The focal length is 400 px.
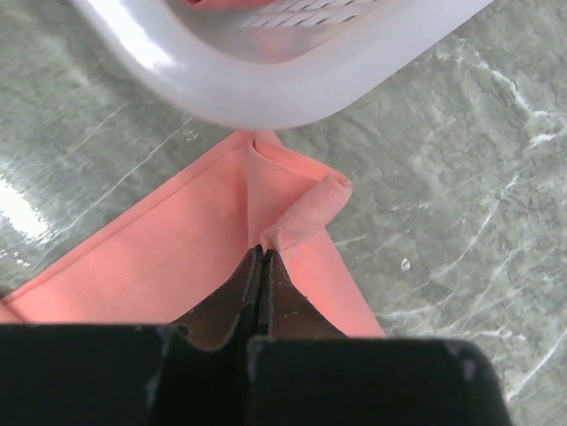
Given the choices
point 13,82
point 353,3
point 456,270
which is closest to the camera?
point 353,3

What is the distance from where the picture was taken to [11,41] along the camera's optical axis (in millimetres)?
155

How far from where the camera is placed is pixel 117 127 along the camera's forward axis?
172 mm

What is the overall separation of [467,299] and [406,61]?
206 mm

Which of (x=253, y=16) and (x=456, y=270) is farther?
(x=456, y=270)

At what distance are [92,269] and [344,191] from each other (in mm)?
126

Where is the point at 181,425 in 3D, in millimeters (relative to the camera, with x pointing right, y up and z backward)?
(-11, -24, -44)

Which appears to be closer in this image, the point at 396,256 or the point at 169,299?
the point at 169,299

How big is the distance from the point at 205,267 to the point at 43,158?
84mm

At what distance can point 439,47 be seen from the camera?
0.21m

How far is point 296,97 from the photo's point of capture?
0.09 meters

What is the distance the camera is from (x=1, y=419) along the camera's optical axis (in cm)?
2.9

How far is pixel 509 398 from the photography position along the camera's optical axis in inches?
11.23

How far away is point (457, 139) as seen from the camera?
0.23m

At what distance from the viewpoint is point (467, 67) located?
0.729ft

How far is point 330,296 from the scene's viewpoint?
21.9 cm

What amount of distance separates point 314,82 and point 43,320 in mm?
163

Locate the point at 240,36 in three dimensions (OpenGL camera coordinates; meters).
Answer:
(-0.016, 0.065, -0.146)

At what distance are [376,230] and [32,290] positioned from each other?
0.562 feet

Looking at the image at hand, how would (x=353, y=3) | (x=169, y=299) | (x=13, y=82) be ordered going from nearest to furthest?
(x=353, y=3) < (x=13, y=82) < (x=169, y=299)

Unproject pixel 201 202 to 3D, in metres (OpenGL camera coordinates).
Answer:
(-0.039, 0.005, -0.187)

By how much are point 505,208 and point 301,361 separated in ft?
0.85

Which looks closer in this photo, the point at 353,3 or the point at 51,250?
the point at 353,3
